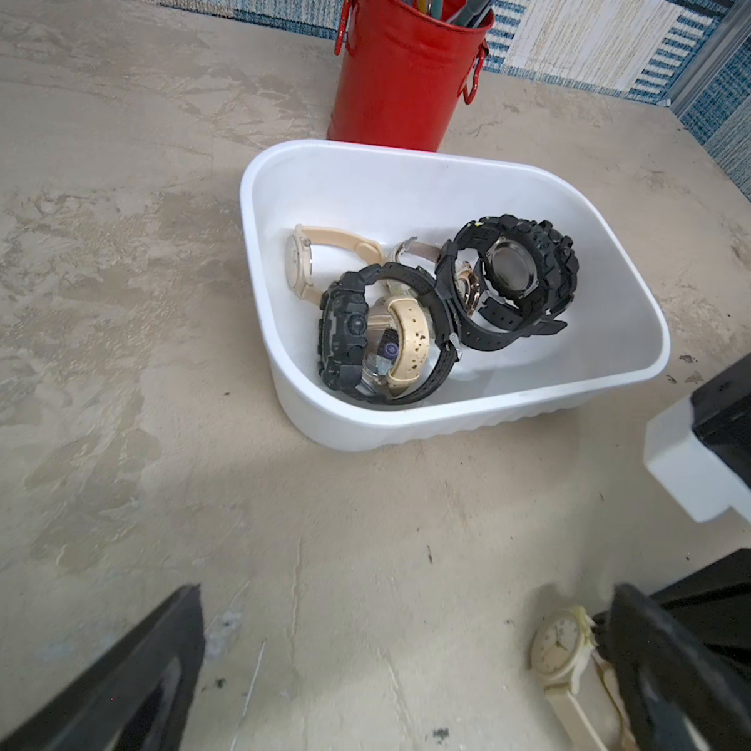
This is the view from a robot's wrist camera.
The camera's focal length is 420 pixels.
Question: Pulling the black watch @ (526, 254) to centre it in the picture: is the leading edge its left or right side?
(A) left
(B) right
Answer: A

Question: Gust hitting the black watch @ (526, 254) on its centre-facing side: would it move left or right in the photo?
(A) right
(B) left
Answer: A

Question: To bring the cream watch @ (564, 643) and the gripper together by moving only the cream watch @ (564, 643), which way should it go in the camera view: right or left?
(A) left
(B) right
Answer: A

